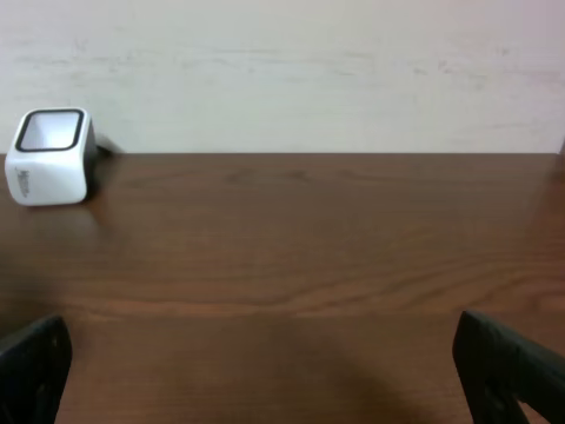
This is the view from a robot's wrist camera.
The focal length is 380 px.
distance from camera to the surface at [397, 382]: 11 inches
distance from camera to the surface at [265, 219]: 17 inches
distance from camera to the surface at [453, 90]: 23 inches
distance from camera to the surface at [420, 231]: 17 inches
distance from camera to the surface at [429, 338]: 12 inches
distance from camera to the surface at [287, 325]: 12 inches
